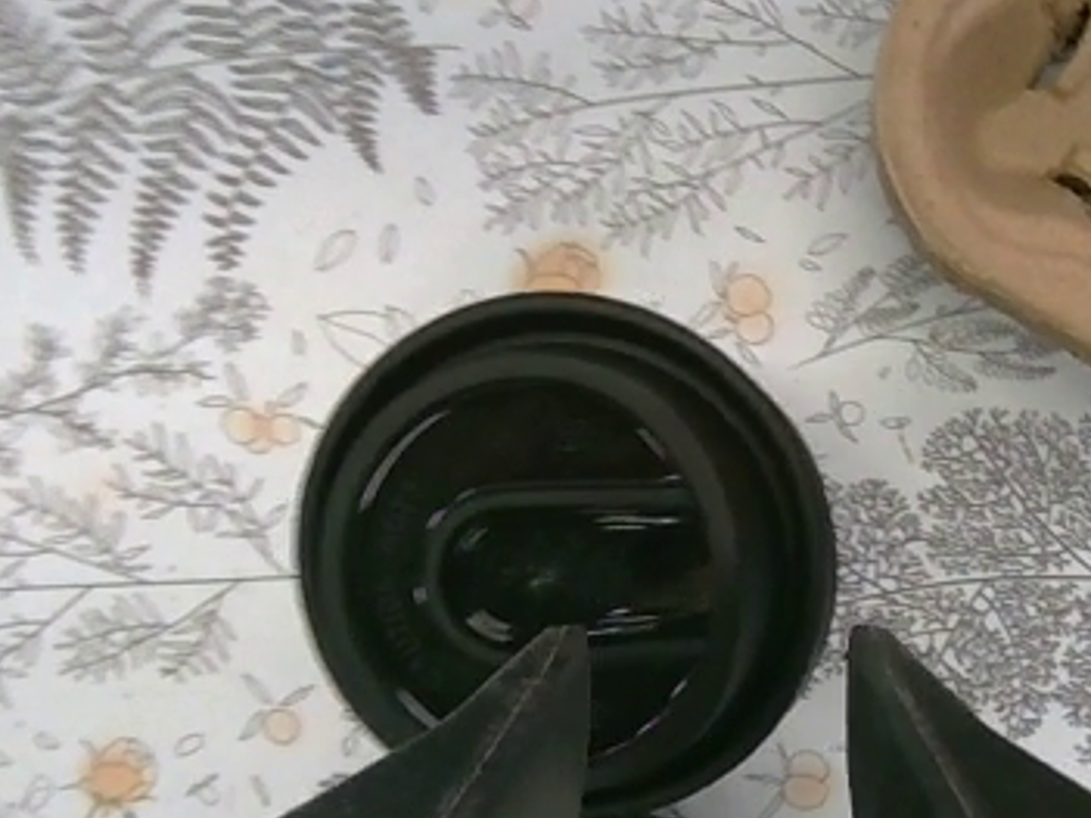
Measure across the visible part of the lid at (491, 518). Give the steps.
True size ≈ 8.8 cm
Edge pixels: (312, 460), (824, 626)
Size in pixels = √((824 - 312)² + (626 - 460)²) = 538 px
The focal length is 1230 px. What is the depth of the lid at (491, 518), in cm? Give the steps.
Depth = focal length × true size / size in pixels = 1230 × 8.8 / 538 = 20.1 cm
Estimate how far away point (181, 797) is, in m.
0.32
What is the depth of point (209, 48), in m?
0.29
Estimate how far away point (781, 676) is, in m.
0.20
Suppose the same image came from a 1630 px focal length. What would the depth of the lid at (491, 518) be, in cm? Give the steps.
Depth = focal length × true size / size in pixels = 1630 × 8.8 / 538 = 26.7 cm
